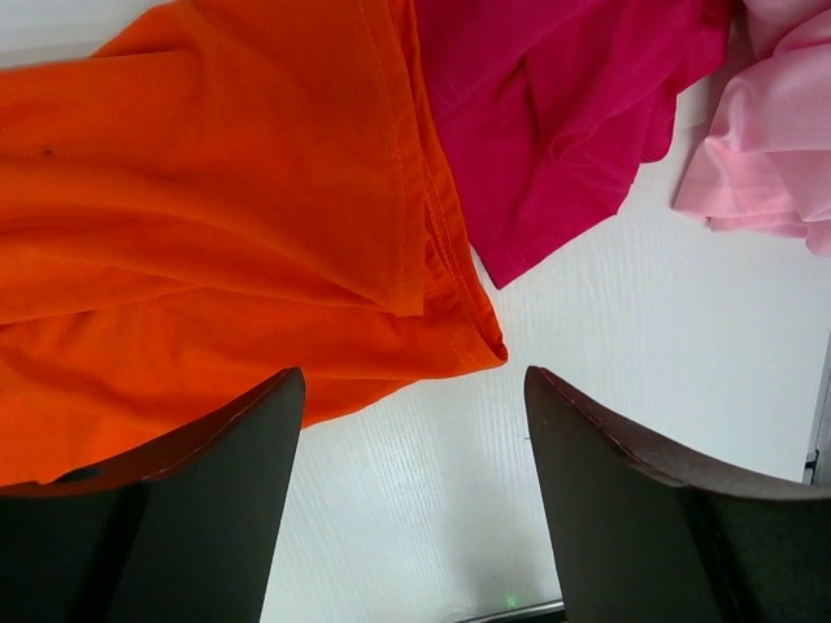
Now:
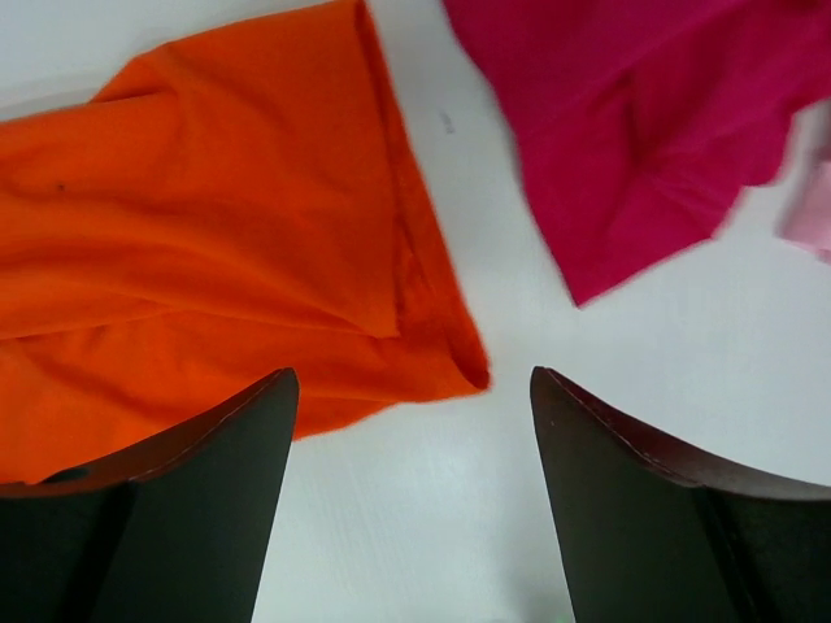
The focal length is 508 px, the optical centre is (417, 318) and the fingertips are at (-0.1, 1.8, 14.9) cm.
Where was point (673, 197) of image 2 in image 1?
[577, 177]
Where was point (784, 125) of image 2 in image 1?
[671, 105]
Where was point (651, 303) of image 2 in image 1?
[565, 278]
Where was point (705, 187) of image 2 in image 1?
[605, 166]
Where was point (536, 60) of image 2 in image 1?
[439, 48]
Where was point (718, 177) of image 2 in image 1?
[614, 155]
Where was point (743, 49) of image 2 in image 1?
[625, 36]
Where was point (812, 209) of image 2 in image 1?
[695, 180]
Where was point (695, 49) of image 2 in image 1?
[582, 37]
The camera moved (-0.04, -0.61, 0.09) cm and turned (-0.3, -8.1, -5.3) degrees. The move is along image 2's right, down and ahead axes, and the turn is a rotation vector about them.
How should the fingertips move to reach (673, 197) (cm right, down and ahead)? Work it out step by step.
Match in image 1: (577, 177)
Lens distortion: small
Without the rotation = (577, 177) rotated by (0.3, 8.1, 5.3) degrees = (674, 185)
Shift in y = 185 - 197 = -12 px
Pixels from centre = 185 - 318 = -133 px
Depth = (focal length × move down - pixels from centre × move ahead) / shift = (508 × (-0.61) - (-133) × 0.09) / (-12) = (-309.88 - (-11.97)) / (-12) = -297.91 / (-12) = 24.8 cm
Right of the camera = (x - centre x) × depth / focal length = (673 - 417) × 24.8 / 508 = 12.5 cm
Down from the camera = (y - centre y) × depth / focal length = (197 - 318) × 24.8 / 508 = -5.9 cm
Offset = (right, down, depth) - fingertips = (12.5, -5.9, 24.8) - (-0.1, 1.8, 14.9) = (12.6, -7.7, 9.9) cm
Between the fingers? no
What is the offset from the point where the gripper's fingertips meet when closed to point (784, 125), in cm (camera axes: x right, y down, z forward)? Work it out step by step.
Match in image 1: (671, 105)
Lens distortion: small, but the shift is too small to rely on once the turn is undone
Depth ≈ 22.7 cm
Right of the camera ≈ 16.7 cm
Down from the camera ≈ -8.8 cm
Offset = (right, down, depth) - fingertips = (16.7, -8.8, 22.7) - (-0.1, 1.8, 14.9) = (16.8, -10.6, 7.8) cm
Between the fingers? no
